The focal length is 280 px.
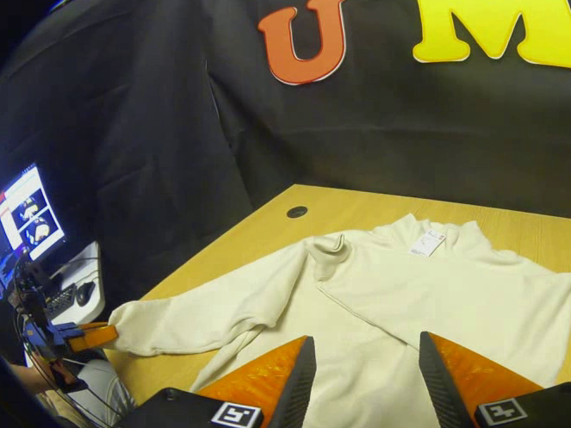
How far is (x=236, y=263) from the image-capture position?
61.3 centimetres

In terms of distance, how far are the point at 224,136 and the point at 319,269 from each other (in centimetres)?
75.0

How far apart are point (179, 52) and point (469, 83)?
3.169ft

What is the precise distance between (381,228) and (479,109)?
35.1cm

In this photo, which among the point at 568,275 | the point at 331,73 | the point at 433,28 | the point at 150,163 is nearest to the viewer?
the point at 568,275

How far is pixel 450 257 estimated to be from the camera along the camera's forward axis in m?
0.405

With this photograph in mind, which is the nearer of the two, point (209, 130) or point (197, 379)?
point (197, 379)

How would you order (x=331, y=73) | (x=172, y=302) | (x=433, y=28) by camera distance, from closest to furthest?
1. (x=433, y=28)
2. (x=172, y=302)
3. (x=331, y=73)

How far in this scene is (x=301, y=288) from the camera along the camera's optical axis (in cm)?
46.3

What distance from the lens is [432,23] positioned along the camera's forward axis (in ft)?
1.224

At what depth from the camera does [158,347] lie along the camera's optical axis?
1.431 feet

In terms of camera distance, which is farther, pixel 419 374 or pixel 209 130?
pixel 209 130

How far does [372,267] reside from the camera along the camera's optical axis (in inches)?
17.78

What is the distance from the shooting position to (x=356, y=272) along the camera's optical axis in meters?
0.455

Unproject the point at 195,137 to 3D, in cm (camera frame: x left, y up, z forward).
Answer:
(34.8, 31.3, 95.8)

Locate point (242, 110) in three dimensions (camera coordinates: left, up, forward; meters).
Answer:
(0.173, 0.406, 0.914)

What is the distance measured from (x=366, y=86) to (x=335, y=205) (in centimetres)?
35.5

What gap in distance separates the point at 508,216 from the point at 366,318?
39.9 centimetres

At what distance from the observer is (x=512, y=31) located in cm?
26.5

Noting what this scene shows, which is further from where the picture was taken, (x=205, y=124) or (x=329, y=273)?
(x=205, y=124)

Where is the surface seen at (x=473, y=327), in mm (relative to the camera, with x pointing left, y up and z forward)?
(-231, -171, 267)

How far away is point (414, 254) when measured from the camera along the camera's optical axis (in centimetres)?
44.5

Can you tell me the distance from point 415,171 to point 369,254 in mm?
279
